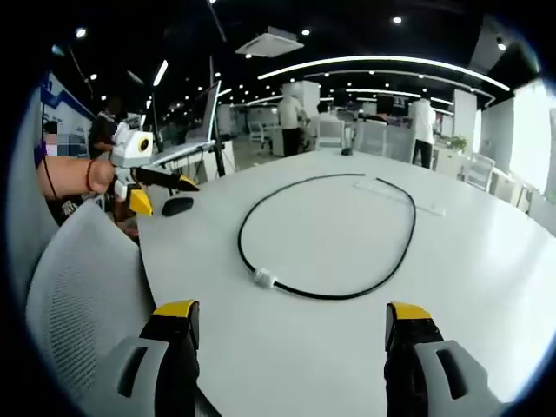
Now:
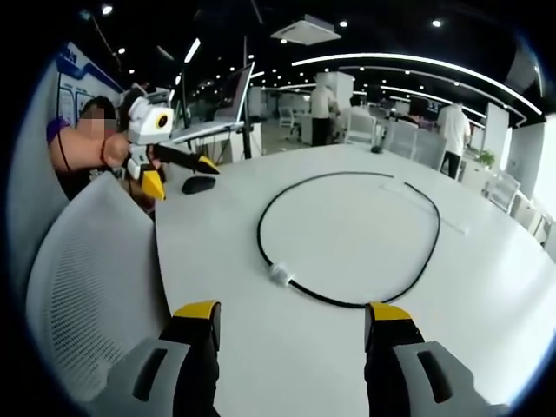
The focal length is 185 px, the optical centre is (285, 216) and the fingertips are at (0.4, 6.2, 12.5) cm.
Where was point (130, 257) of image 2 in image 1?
[120, 280]
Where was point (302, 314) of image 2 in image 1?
[289, 312]
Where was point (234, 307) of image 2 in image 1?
[224, 313]
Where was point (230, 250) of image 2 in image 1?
[214, 262]
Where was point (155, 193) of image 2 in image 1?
[142, 210]
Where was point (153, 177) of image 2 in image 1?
[140, 195]
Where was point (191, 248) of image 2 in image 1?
[177, 266]
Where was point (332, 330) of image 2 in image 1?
[320, 323]
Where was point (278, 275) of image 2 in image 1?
[262, 279]
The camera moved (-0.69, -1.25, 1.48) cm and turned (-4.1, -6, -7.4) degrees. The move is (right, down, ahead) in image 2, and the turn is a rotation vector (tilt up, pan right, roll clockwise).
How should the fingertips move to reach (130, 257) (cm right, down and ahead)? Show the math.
Same point in image 1: (120, 280)
Lens distortion: too large to triangulate
Depth by eye ≈ 21.2 cm
Right of the camera ≈ -24.6 cm
Down from the camera ≈ 6.6 cm
From the fingertips = (right, down, depth) - fingertips = (-24.6, 6.6, 21.2) - (0.4, 6.2, 12.5) = (-25.0, 0.4, 8.7) cm
Between the fingers? no
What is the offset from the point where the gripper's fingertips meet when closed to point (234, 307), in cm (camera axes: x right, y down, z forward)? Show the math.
Same point in image 1: (224, 313)
Lens distortion: too large to triangulate
Depth by eye ≈ 19.9 cm
Right of the camera ≈ -6.1 cm
Down from the camera ≈ 11.0 cm
From the fingertips = (right, down, depth) - fingertips = (-6.1, 11.0, 19.9) - (0.4, 6.2, 12.5) = (-6.5, 4.8, 7.4) cm
Between the fingers? no
